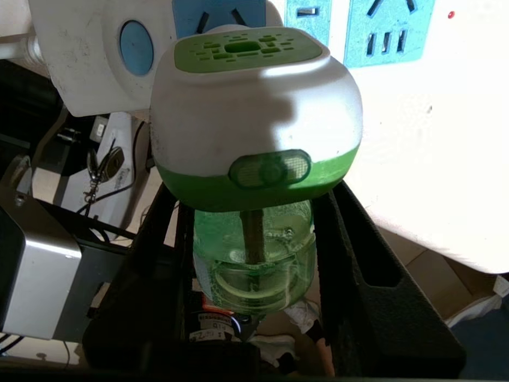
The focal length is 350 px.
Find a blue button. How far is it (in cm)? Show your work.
Location: (136, 42)
Edges: (136, 21), (136, 75)
Size in the image = 75 - 21 = 54 px
Actual size ≈ 2.4 cm
Depth = focal length * actual size / size in the image = 350 * 2.4 / 54 = 15.6 cm
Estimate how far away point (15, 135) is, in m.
0.739
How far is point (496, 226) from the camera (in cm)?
27.4
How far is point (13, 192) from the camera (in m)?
0.359
